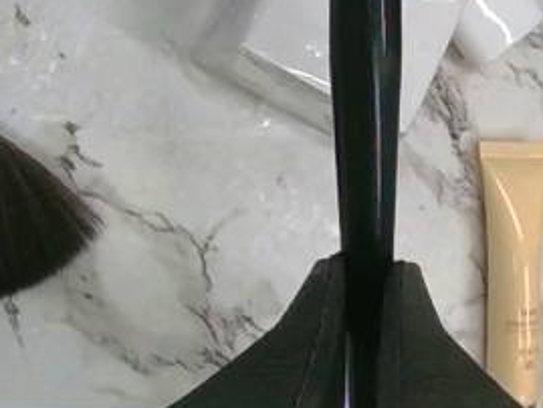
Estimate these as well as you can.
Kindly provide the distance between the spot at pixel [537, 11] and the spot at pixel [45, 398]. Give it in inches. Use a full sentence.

The distance of the spot at pixel [537, 11] from the spot at pixel [45, 398] is about 8.0 inches.

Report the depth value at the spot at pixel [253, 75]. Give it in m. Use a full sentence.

The spot at pixel [253, 75] appears at a camera distance of 0.226 meters.

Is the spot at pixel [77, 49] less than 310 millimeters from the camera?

Yep

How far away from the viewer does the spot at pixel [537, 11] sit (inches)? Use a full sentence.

The distance between the lens and the spot at pixel [537, 11] is 10.5 inches.

